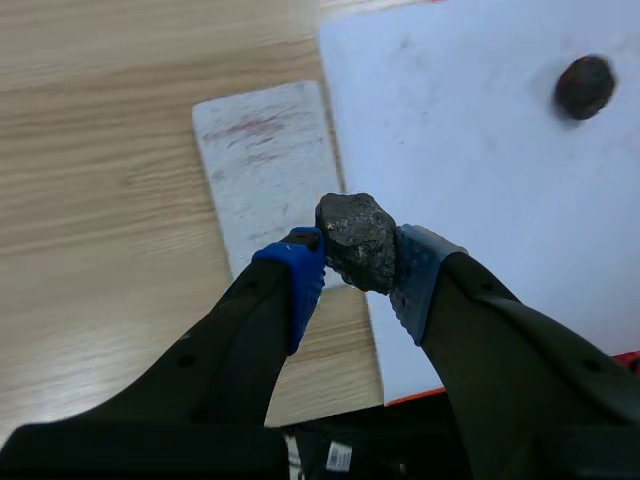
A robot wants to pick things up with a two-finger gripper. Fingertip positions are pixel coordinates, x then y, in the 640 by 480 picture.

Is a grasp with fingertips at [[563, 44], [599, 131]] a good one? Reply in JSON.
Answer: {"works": true}

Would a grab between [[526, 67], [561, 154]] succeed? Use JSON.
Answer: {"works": false, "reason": "misses"}

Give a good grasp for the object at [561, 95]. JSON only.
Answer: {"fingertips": [[569, 38], [588, 140]]}

